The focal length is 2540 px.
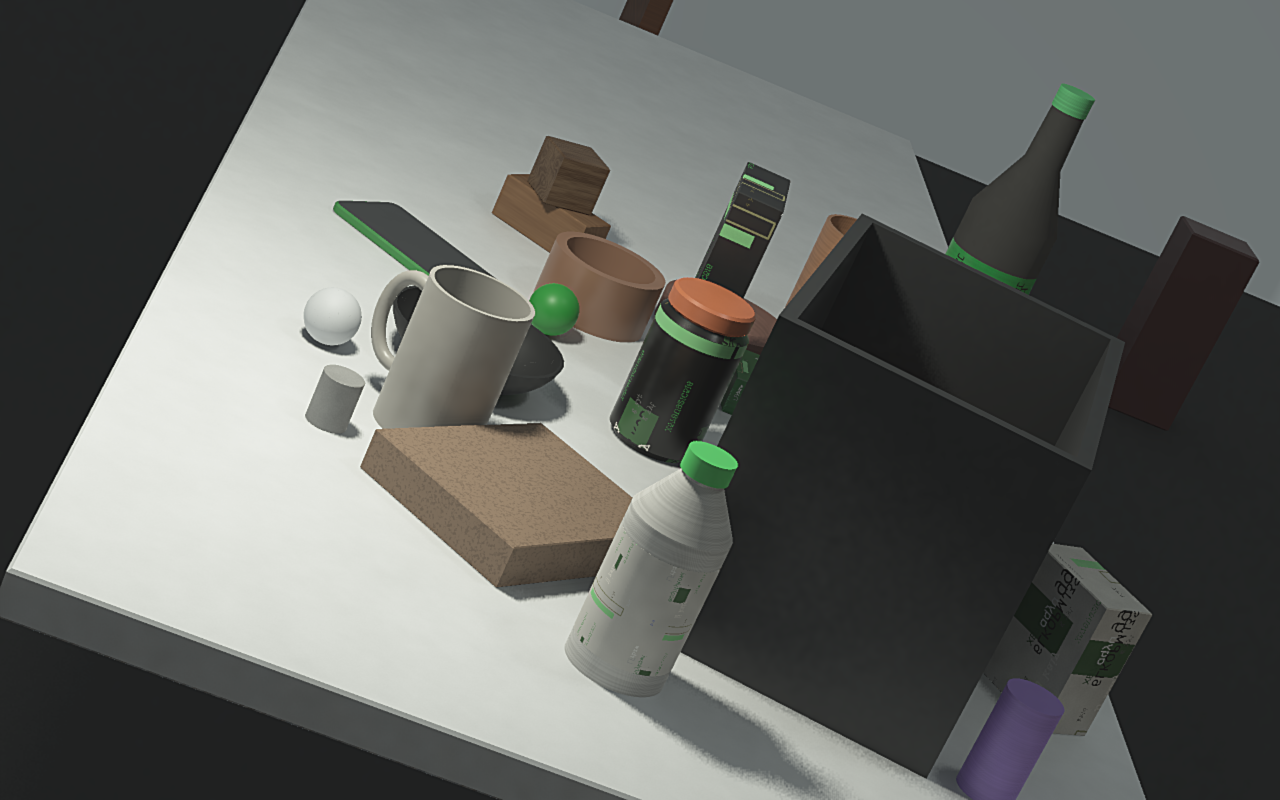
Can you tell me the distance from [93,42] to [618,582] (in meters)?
3.349

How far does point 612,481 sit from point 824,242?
523mm

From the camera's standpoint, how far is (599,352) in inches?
76.92

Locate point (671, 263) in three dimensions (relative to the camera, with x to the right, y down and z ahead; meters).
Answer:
(0.028, -0.120, 2.227)

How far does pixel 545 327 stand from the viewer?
1924 mm

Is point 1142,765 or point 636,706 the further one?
point 1142,765

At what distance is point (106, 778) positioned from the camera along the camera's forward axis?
2.541 metres

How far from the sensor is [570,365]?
190.3 cm

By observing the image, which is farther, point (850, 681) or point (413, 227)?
point (413, 227)

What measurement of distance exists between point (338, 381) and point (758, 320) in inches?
23.13

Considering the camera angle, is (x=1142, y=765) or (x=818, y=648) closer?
(x=818, y=648)

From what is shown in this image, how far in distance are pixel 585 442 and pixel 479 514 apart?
0.259 metres

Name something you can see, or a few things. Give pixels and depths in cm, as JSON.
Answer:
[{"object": "bottle", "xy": [656, 577], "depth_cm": 143.7}]

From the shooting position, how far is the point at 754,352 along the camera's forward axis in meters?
2.046

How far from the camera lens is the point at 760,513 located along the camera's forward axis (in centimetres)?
150.9

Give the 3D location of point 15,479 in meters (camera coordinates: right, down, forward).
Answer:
(-0.741, 0.094, 3.012)

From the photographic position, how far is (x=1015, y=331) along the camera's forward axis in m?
1.739

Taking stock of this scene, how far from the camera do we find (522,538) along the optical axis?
1527mm
